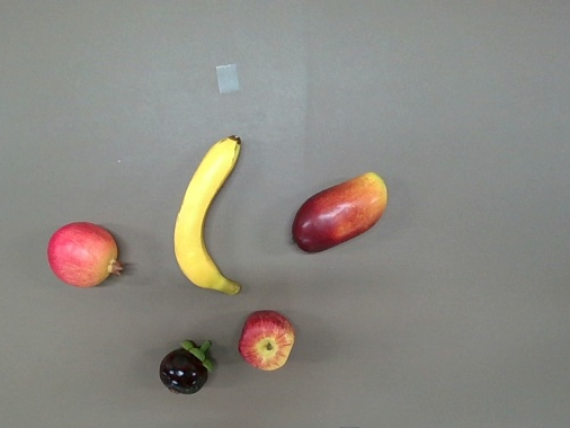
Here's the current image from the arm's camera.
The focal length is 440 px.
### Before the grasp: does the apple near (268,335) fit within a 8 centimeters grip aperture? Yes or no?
Yes.

